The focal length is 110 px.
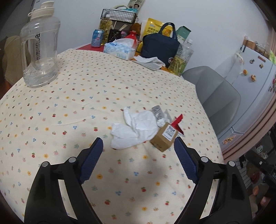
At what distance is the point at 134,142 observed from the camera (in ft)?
0.530

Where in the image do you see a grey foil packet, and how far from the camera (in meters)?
(158, 112), 0.216 meters

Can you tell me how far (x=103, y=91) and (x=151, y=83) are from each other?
0.183m

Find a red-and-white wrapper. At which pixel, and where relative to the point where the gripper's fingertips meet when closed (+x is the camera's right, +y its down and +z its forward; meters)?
(177, 121), offset (0.092, -0.009, 0.101)

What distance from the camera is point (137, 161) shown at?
153 millimetres

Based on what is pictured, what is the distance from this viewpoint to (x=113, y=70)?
0.342 m

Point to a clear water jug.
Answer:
(40, 46)

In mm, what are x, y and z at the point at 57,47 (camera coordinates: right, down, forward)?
(-850, -664, 723)

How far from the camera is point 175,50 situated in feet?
1.686

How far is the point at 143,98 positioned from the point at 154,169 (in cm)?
17.9

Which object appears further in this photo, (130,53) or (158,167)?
(130,53)

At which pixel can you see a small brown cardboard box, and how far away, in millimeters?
(164, 138), 168 millimeters

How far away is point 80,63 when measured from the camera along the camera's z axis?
1.033 feet

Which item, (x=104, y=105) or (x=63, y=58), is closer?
(x=104, y=105)

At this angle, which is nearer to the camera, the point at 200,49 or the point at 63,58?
the point at 63,58

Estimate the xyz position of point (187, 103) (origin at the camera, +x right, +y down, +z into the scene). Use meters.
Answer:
(0.178, -0.026, 0.351)

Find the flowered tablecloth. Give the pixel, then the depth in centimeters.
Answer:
[86, 103], 20.3 centimeters

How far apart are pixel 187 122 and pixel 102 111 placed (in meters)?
0.220

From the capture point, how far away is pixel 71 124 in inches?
6.21

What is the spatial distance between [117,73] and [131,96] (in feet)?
0.397

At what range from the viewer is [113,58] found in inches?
16.47

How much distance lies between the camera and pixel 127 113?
0.205 meters
